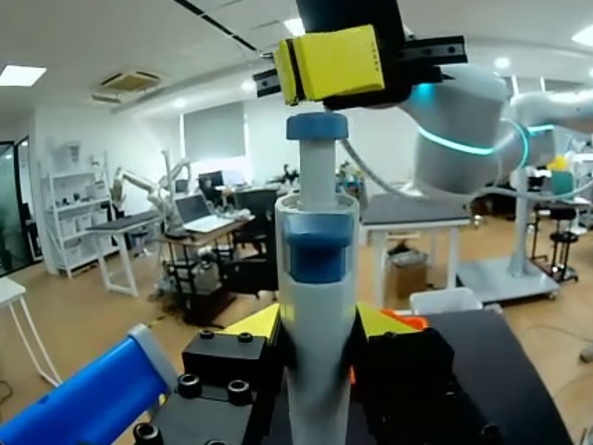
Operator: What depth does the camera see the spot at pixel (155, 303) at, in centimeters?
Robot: Close to 258.0 cm.
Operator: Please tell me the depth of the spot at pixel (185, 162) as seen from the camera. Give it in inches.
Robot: It's about 133.4 in away.
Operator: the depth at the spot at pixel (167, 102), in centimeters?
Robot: Close to 469.4 cm.
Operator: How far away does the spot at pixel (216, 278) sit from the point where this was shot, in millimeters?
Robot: I'd estimate 2675 mm.
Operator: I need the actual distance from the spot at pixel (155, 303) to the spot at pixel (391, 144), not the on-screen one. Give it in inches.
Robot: approx 172.3 in
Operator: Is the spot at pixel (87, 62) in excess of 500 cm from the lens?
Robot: no
